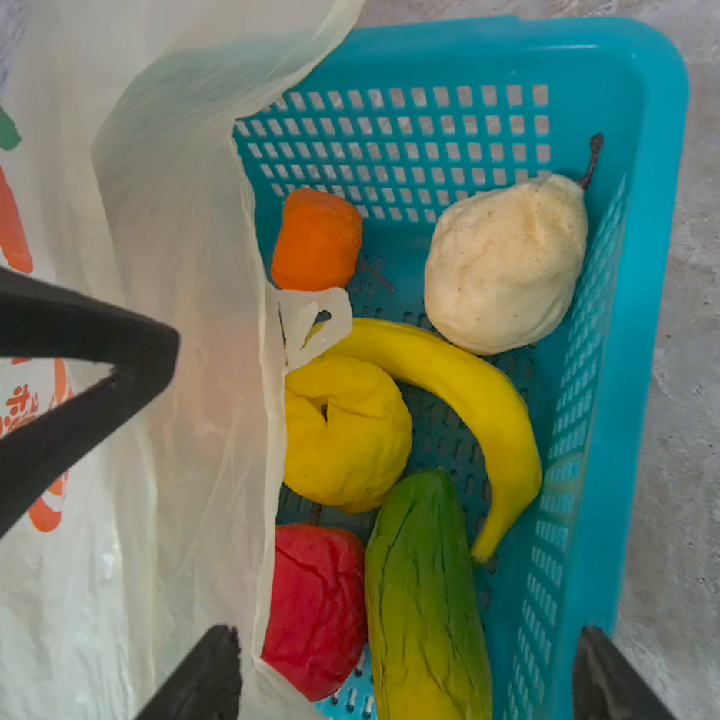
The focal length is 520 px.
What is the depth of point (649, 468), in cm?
23.7
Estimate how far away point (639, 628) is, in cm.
22.2
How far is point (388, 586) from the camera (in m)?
0.215
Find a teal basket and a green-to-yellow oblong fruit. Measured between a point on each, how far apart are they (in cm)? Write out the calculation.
Teal basket: pixel (436, 112), depth: about 23.1 cm
Green-to-yellow oblong fruit: pixel (426, 635), depth: about 20.5 cm
Gap across the image: about 20.5 cm
Depth gap = 23.1 - 20.5 = 2.6 cm
Total distance = sqrt(gap across the image^2 + depth gap^2) = sqrt(20.5^2 + 2.6^2) = 20.7 cm
